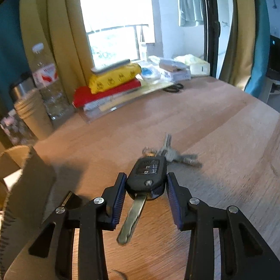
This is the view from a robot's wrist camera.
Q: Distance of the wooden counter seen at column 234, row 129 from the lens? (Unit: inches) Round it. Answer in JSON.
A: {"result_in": 8}
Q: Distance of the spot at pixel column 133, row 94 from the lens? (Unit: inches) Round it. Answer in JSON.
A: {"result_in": 13}
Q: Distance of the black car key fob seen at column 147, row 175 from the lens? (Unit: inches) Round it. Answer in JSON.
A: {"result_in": 4}
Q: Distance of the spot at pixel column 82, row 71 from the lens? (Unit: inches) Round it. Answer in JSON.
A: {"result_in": 13}
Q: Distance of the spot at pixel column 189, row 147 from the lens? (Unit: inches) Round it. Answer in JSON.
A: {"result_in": 7}
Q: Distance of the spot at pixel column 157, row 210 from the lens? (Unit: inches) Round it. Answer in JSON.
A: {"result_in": 5}
